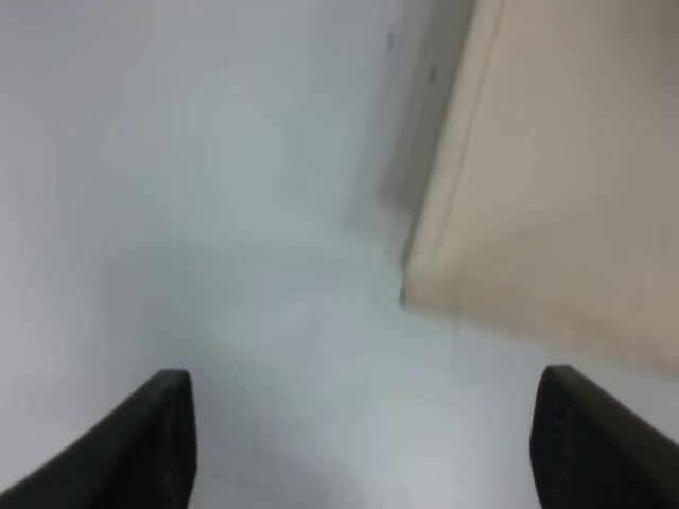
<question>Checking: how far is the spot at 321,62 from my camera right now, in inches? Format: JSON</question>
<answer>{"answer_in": 12}</answer>
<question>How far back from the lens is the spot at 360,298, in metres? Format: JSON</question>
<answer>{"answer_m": 0.33}</answer>
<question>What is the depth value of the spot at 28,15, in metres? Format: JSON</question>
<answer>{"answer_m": 0.30}</answer>
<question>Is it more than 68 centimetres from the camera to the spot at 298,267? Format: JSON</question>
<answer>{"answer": false}</answer>
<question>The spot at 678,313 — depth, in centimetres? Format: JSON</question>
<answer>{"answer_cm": 30}</answer>
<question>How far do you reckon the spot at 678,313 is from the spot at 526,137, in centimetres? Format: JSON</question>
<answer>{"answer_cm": 11}</answer>
